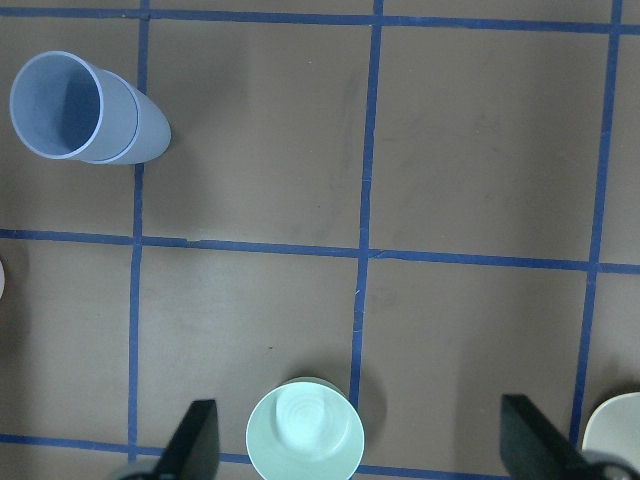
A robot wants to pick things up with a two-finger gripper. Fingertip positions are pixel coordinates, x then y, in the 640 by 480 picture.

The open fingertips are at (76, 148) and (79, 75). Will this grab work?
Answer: No

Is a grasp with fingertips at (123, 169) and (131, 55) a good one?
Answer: No

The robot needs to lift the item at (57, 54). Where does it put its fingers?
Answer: [[61, 166], [91, 57]]

